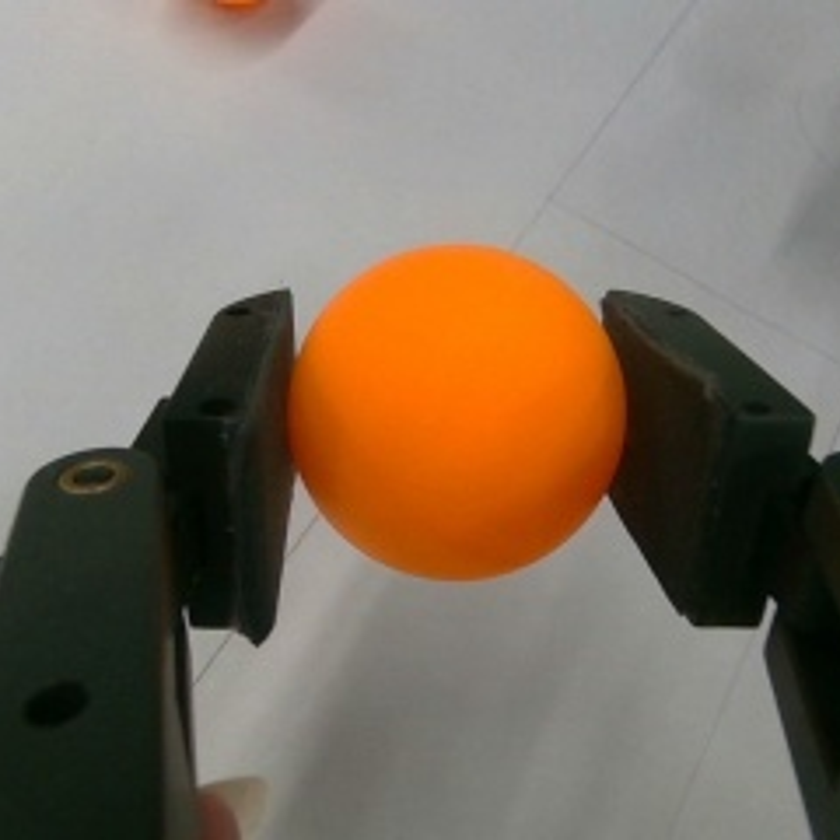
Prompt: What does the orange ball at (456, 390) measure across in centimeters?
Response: 4.1

